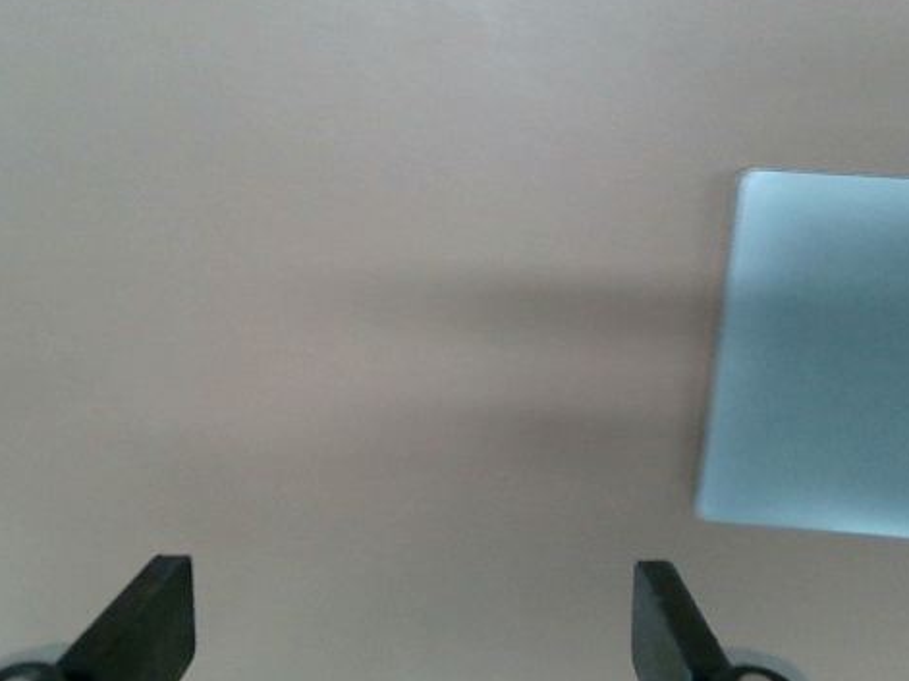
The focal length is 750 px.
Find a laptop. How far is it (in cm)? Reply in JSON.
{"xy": [890, 359], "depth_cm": 41.5}
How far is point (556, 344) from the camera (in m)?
0.44
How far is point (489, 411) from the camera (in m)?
0.45
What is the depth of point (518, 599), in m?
0.48
